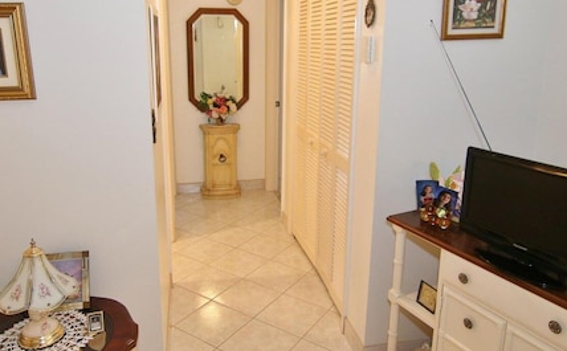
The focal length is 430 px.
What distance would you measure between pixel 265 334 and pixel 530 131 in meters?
1.72

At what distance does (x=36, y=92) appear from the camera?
159 centimetres

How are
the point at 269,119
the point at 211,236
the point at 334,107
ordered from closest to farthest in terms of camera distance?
the point at 334,107 → the point at 211,236 → the point at 269,119

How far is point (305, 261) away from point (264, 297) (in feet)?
1.80

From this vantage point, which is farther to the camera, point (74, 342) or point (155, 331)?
point (155, 331)

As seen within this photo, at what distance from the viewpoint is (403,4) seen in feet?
5.87

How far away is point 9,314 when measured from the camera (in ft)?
4.72

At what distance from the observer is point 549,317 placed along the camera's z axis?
55.8 inches

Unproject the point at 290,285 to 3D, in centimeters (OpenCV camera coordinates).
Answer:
(4, 73, 298)

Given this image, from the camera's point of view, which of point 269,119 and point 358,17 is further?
point 269,119

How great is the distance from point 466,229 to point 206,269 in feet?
6.41

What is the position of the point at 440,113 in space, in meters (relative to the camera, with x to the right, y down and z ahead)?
(0.70, -0.28, 1.97)

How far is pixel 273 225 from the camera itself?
3.91 meters

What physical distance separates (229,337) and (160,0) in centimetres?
214

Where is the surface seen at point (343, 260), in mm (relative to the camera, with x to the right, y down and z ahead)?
(333, 468, 2484)

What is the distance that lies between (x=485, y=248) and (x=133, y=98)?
4.82 feet

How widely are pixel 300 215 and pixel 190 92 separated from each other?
74.4 inches

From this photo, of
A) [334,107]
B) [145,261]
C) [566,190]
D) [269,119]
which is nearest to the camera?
[566,190]

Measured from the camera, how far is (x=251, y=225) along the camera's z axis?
153 inches

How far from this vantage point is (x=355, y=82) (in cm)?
210

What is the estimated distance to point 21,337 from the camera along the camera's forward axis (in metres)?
1.44

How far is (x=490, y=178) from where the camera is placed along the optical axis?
163cm

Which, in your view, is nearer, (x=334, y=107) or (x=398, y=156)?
(x=398, y=156)
